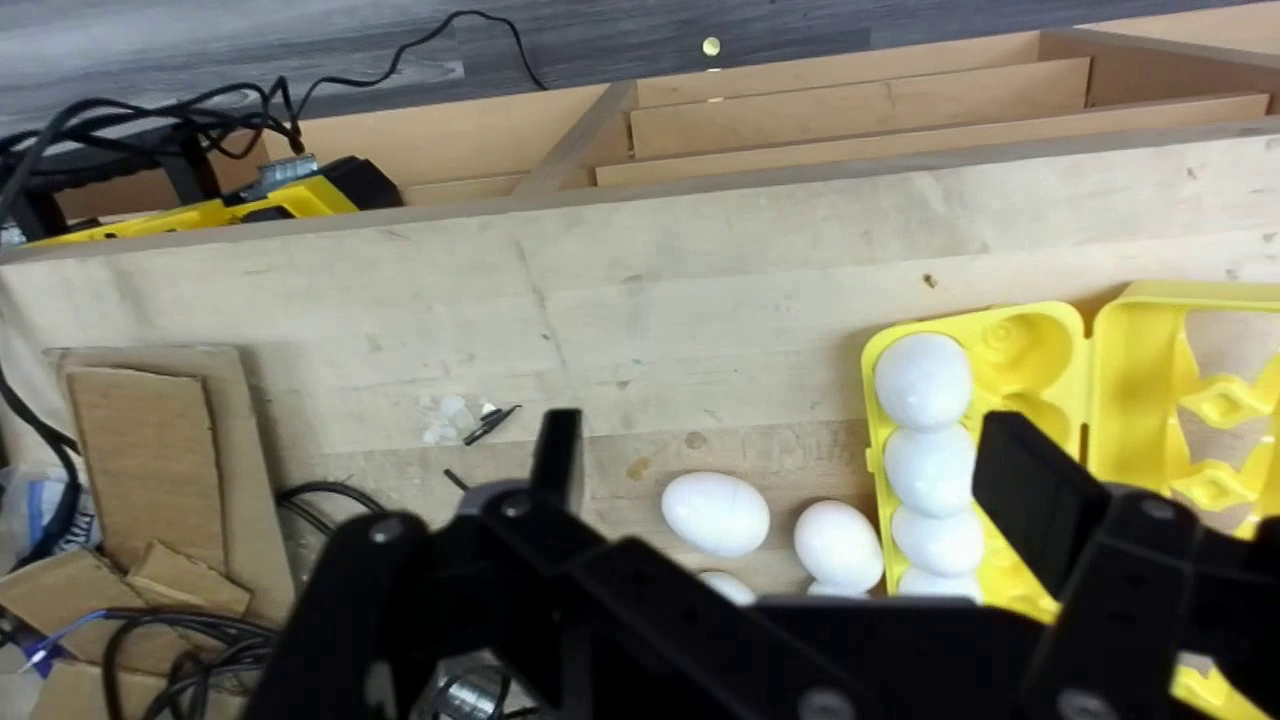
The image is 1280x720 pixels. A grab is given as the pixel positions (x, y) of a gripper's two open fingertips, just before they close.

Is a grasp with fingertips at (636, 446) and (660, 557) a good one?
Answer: No

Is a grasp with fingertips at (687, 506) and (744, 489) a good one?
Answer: No

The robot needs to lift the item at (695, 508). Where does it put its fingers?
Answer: [[651, 515], [783, 481]]

